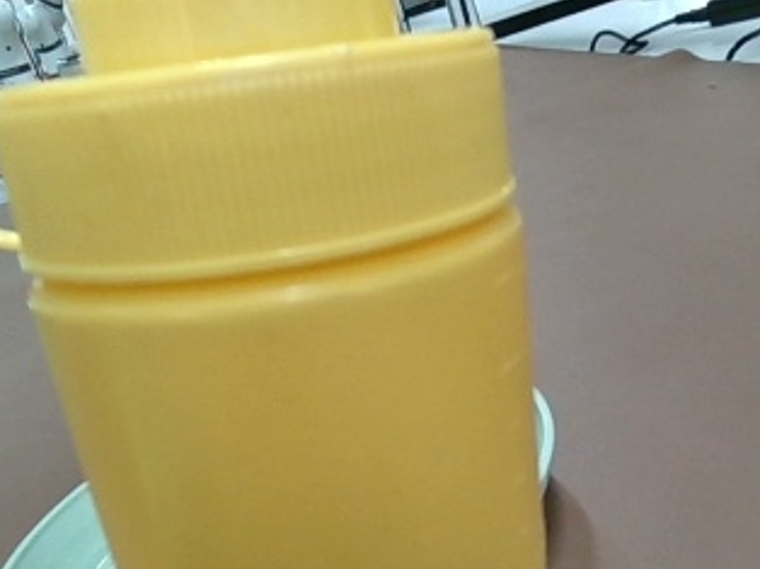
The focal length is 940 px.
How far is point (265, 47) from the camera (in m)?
0.093
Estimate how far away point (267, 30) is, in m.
0.093
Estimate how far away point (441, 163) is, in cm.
9.8
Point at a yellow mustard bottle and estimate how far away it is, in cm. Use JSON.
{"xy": [265, 197], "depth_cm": 9.1}
